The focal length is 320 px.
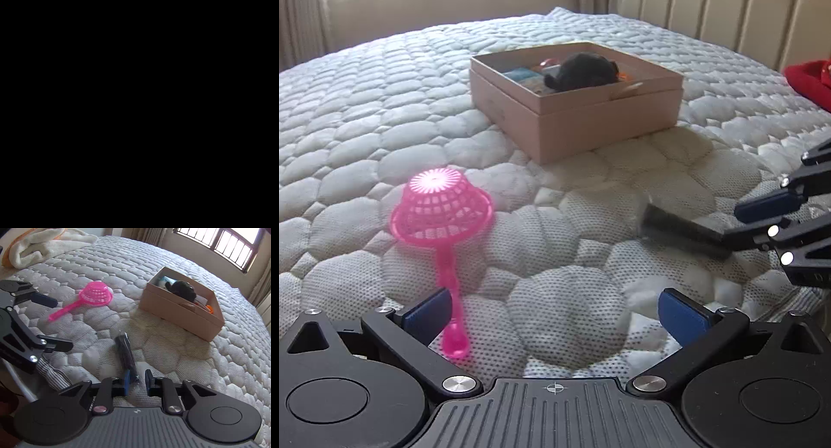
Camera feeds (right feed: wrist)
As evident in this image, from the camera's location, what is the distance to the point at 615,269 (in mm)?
203

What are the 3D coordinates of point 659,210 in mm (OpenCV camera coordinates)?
(69, -9, 207)

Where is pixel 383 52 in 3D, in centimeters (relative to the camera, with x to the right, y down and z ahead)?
(-50.6, -49.7, 75.0)

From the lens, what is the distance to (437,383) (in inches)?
2.47

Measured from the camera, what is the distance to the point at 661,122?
349 millimetres

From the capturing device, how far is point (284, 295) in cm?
17.1

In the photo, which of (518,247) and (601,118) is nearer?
(518,247)

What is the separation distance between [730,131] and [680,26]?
1018 millimetres

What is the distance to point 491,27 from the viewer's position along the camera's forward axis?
3.045 feet

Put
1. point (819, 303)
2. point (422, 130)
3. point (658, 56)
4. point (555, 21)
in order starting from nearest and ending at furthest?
point (819, 303), point (422, 130), point (658, 56), point (555, 21)

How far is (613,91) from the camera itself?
0.287 m

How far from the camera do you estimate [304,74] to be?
0.693 meters

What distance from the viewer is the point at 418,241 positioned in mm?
209

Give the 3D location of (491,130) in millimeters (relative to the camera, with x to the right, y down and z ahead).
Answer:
(-73, -107, 353)

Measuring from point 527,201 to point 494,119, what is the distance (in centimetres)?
15.1

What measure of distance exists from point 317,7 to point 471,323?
2.071 m

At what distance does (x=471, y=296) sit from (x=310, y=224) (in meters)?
0.178

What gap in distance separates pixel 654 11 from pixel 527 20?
1.912ft

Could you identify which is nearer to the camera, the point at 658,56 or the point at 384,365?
the point at 384,365

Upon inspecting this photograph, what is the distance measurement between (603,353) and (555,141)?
192mm

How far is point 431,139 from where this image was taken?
339mm

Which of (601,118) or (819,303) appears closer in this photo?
(819,303)

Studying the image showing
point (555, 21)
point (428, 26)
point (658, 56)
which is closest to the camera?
point (658, 56)
